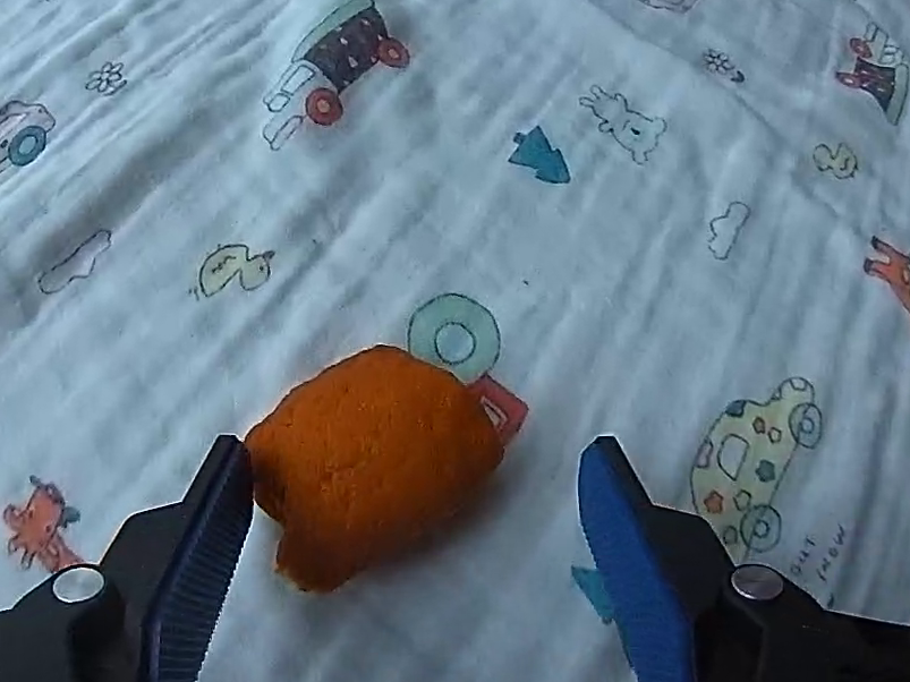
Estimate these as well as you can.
<question>What's the distance from my viewpoint to the orange peel @ <380, 468>, in cm?</question>
<answer>11.6 cm</answer>
<question>depth of the sheet @ <187, 15>
Use cm.</question>
<answer>20.1 cm</answer>
<question>Planning a pinch grasp on the orange peel @ <380, 468>: how wide is it, in cm?</question>
<answer>4.3 cm</answer>
